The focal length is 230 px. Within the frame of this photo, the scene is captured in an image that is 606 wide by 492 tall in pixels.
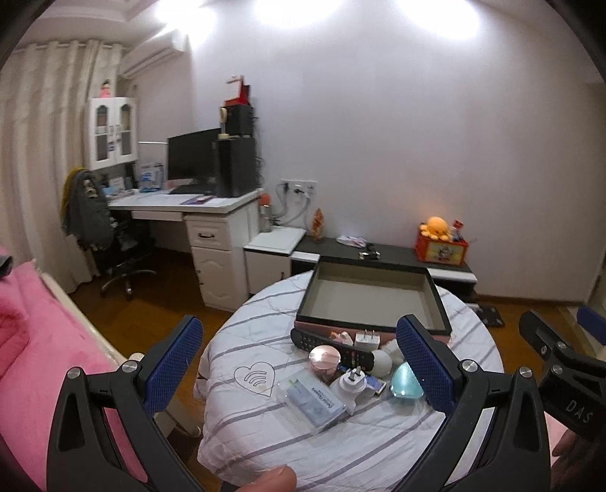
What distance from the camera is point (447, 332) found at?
322mm

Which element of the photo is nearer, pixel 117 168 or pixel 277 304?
pixel 277 304

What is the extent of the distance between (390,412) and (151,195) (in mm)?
2059

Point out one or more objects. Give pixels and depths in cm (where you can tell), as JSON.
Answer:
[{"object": "white charger", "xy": [366, 340], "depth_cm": 34.0}, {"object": "round pink jar", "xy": [324, 360], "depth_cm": 30.2}, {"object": "clear packet", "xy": [314, 401]}, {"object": "round counter", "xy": [265, 447], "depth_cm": 21.2}]

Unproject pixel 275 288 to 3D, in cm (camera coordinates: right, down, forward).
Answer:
(-5.2, 9.2, 54.7)

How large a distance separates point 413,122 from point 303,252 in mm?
1108

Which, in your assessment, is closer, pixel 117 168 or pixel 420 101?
pixel 420 101

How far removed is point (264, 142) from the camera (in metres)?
1.500

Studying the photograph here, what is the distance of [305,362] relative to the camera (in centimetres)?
34.9

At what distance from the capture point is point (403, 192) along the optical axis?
4.571ft

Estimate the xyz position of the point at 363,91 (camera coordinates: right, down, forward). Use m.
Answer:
(0.419, -1.008, 1.197)

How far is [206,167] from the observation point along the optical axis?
59.82 inches

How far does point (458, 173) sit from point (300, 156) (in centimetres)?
108.9

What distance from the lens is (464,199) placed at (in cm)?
127.8

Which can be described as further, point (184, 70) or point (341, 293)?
point (184, 70)

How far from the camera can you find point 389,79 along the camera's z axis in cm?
111.1

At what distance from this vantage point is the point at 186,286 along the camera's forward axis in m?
1.725

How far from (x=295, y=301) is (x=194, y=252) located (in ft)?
3.475
